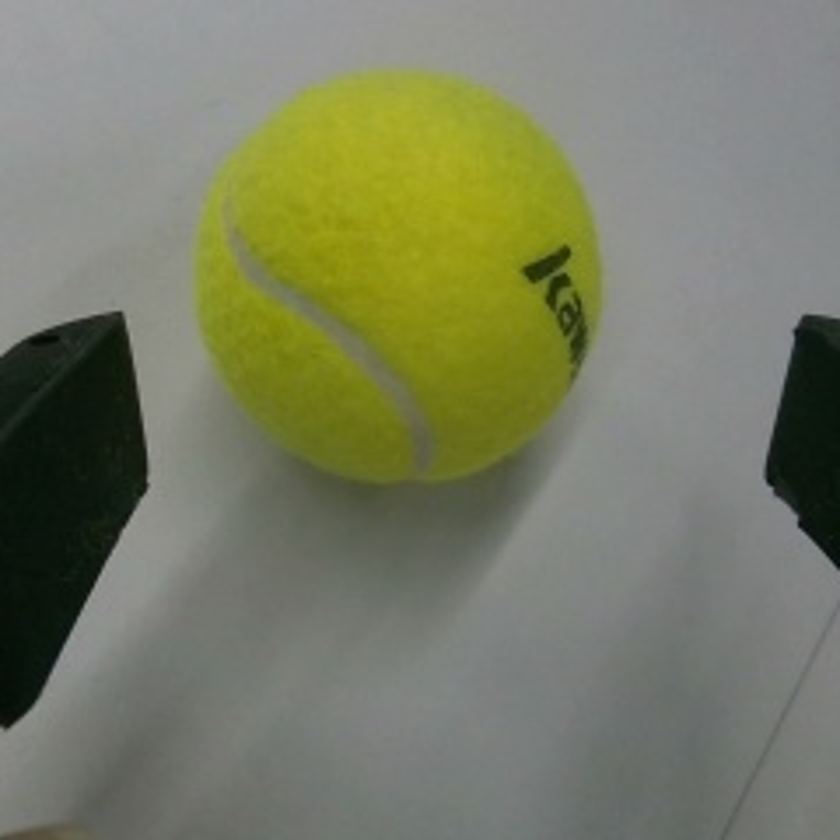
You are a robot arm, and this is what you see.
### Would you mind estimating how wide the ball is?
About 0.061 m.

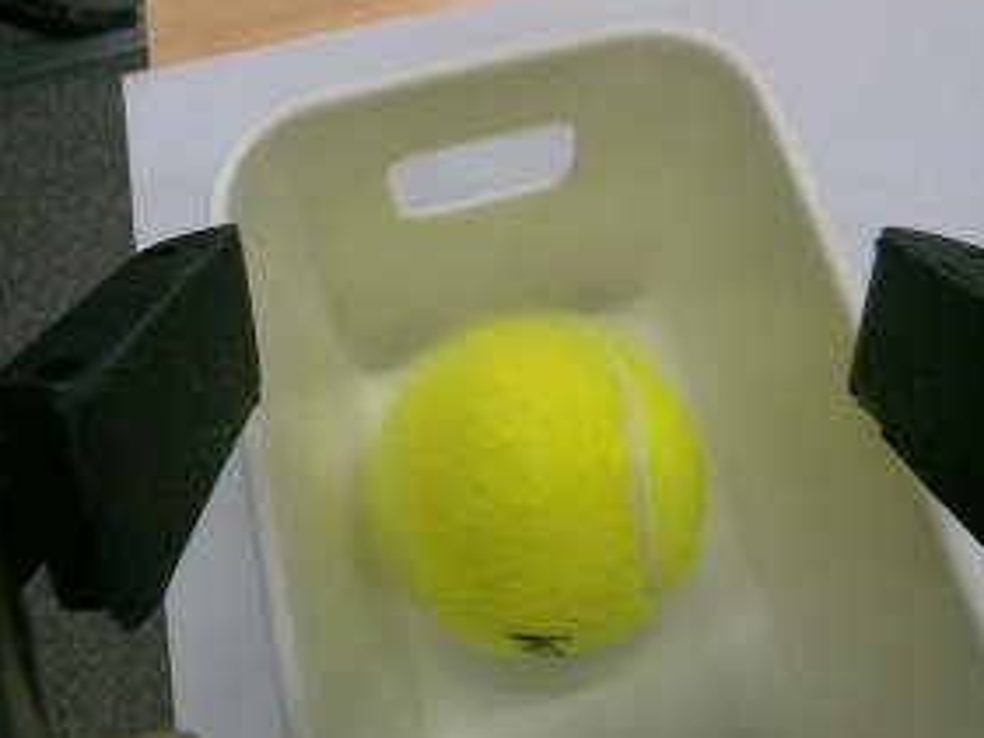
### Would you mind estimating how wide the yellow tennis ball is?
About 0.068 m.

